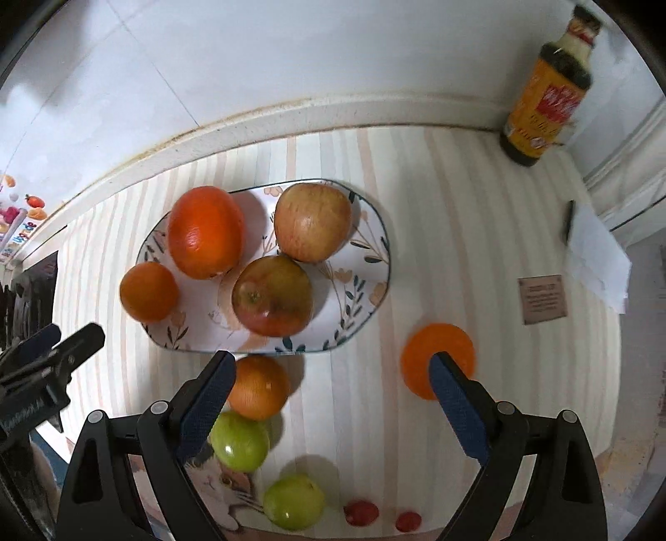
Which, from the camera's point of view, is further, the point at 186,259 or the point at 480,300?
the point at 480,300

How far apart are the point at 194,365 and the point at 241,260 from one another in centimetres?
12.3

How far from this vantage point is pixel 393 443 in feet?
0.658

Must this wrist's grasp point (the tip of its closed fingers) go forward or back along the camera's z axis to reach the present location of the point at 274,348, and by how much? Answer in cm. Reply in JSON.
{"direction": "forward", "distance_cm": 7.7}

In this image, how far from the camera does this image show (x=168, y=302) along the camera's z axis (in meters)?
0.213

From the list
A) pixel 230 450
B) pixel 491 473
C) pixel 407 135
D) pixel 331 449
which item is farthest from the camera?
pixel 407 135

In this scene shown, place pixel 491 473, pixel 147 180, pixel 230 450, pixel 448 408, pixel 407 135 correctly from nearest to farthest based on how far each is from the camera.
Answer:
pixel 491 473, pixel 448 408, pixel 230 450, pixel 407 135, pixel 147 180

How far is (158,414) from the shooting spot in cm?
6.1

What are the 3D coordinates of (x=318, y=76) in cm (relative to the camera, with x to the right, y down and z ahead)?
(-1.3, -22.0, 20.9)

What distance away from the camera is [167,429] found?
59 mm

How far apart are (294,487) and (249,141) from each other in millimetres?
381

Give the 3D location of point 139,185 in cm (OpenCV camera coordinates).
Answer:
(-30.4, -15.5, 30.4)

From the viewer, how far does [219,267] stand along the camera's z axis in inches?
8.00

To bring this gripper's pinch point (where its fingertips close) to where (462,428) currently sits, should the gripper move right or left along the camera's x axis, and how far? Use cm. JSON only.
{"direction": "right", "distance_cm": 4.4}

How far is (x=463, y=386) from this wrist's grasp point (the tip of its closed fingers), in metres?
0.069

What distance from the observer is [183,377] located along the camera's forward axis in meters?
0.235

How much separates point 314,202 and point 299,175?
0.355ft

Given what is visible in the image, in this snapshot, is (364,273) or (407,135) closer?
(364,273)

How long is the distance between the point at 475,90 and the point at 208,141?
0.340 m

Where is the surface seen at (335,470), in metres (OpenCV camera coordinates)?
(0.004, 0.179, 0.200)

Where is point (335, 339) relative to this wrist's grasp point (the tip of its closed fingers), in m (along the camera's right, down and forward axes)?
(0.002, 0.008, 0.073)

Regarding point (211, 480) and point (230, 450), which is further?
point (211, 480)

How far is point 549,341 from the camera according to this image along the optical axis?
0.654 ft

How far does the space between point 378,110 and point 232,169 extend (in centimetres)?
19.0

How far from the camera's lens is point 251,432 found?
0.182 m

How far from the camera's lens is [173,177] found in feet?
0.968

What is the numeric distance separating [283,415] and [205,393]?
0.540ft
